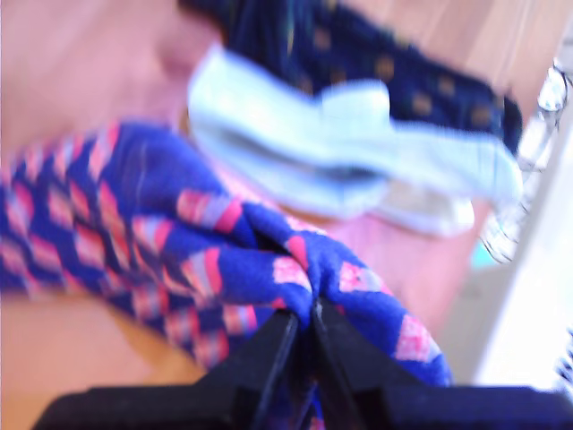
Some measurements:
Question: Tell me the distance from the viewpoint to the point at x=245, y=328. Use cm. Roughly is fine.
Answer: The point at x=245, y=328 appears at a camera distance of 27 cm.

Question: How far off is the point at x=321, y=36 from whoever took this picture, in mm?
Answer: The depth of the point at x=321, y=36 is 331 mm.

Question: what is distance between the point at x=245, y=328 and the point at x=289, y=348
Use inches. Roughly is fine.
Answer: In the real scene, the point at x=245, y=328 and the point at x=289, y=348 are separated by 7 in, point to point.

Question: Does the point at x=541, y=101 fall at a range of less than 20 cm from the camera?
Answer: no

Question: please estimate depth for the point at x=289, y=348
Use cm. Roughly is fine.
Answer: The distance between the lens and the point at x=289, y=348 is 10 cm.

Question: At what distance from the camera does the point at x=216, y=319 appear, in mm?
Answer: The z-distance from the camera to the point at x=216, y=319 is 273 mm.

